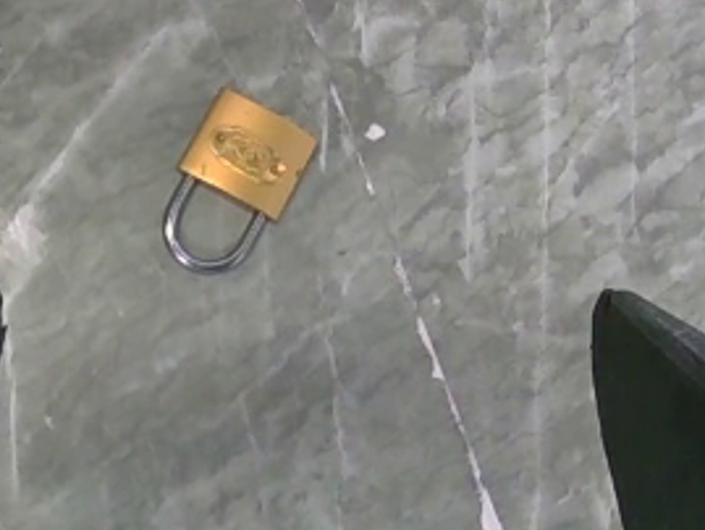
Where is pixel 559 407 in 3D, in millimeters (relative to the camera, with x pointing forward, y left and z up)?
(367, -73, -50)

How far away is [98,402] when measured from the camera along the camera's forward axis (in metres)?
0.327

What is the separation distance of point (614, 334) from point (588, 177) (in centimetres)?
24.4

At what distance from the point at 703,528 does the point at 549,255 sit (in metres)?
0.265

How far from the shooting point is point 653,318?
0.130 metres

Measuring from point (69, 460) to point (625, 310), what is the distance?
0.233m

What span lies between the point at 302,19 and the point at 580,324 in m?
0.146

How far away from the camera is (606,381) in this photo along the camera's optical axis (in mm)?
143

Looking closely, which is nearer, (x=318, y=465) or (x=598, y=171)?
(x=318, y=465)

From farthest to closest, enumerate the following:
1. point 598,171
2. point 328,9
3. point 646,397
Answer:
point 598,171
point 328,9
point 646,397

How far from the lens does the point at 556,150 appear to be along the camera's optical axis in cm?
37.1

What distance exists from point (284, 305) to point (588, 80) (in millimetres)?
140

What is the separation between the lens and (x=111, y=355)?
32.9cm

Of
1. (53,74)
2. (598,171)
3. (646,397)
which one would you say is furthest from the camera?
(598,171)

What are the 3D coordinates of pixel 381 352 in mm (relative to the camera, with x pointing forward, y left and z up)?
(351, -10, -29)

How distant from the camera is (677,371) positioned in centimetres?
11.3

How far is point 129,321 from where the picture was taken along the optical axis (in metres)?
0.331

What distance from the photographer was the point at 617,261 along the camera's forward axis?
375 millimetres

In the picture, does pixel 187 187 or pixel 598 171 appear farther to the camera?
pixel 598 171

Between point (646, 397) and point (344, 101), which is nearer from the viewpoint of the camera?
point (646, 397)

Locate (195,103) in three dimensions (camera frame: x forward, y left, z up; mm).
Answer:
(338, 52, 54)

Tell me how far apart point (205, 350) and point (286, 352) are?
1.06 inches

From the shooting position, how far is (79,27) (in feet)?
1.082
